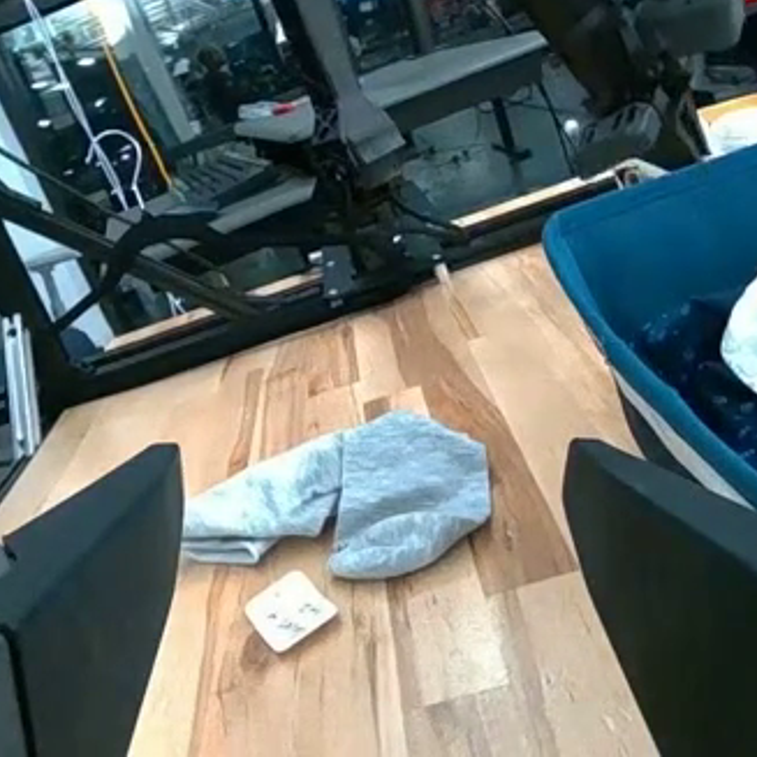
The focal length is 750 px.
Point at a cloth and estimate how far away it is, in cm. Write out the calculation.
Position in the image: (390, 475)
Edge pixels: (200, 561), (484, 463)
Span in the image = √((484 − 200)² + (561 − 463)²) = 300 px
Actual span ≈ 16.9 cm
Depth = focal length × actual span ÷ span in the image = 750 × 16.9 ÷ 300 = 42.2 cm
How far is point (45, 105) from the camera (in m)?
3.31
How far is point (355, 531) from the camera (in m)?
0.39
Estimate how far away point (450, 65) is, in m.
1.29
